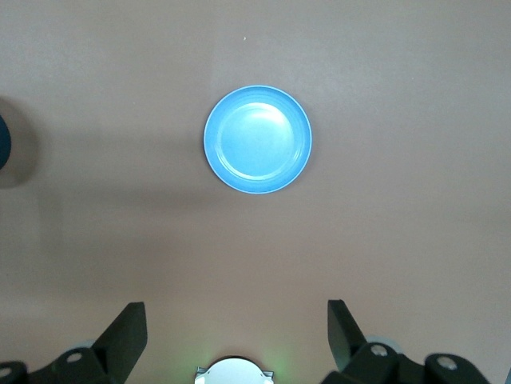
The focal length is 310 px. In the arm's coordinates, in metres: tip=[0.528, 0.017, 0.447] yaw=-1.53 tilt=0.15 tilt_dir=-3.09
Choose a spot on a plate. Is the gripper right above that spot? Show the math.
Plate: at (258, 135)
Spot straight below the gripper: (248, 163)
Offset right in the image ≈ 0.019 m
Offset up in the image ≈ 0.053 m
Image right, in the arm's axes = (cos(yaw), sin(yaw)) = (cos(-1.53), sin(-1.53)) = (0.041, -0.999)
Image up, in the arm's axes = (-sin(yaw), cos(yaw)) = (0.999, 0.041)
Move = offset right · image right + offset up · image up = 0.019 · (0.041, -0.999) + 0.053 · (0.999, 0.041) = (0.054, -0.017) m
Goal = tip + move = (0.528, 0.017) + (0.054, -0.017) = (0.582, 0.000) m
Length of the move = √(0.054² + (-0.017)²) = 0.057 m
Lined up (within 0.02 m)? 0.057 ≥ 0.02, so no
